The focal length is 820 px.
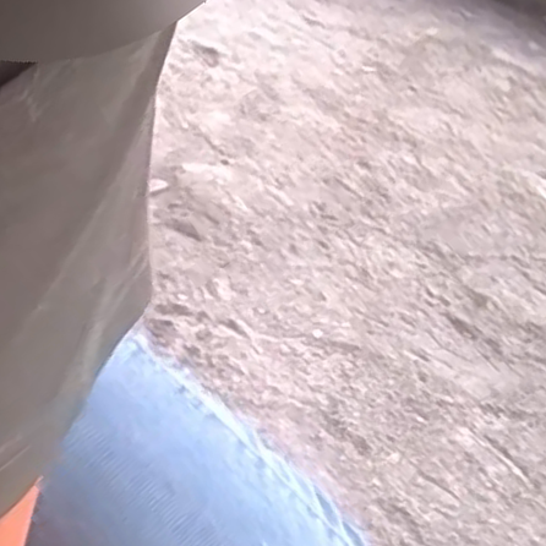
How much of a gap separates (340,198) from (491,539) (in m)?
0.555

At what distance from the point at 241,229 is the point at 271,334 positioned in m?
0.192

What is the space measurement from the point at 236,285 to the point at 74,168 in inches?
30.31

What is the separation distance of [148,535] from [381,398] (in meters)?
0.585

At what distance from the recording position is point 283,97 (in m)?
1.350

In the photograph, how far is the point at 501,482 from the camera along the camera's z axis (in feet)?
2.540

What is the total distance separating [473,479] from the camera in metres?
0.774

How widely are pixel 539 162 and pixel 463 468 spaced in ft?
1.990

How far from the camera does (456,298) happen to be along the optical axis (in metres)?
0.985

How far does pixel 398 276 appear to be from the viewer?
1017 mm

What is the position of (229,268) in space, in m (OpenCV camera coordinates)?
(-0.051, -0.003, 0.990)

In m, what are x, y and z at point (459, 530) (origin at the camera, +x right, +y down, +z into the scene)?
(0.172, 0.237, 0.727)

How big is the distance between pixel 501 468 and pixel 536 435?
0.061 metres

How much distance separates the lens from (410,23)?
1.572m

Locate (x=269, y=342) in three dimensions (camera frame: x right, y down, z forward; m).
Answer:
(-0.003, 0.078, 0.898)

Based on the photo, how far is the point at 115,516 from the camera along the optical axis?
0.948 ft

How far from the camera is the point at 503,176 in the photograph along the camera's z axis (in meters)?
1.197

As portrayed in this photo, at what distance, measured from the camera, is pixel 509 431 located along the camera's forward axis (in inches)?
32.42
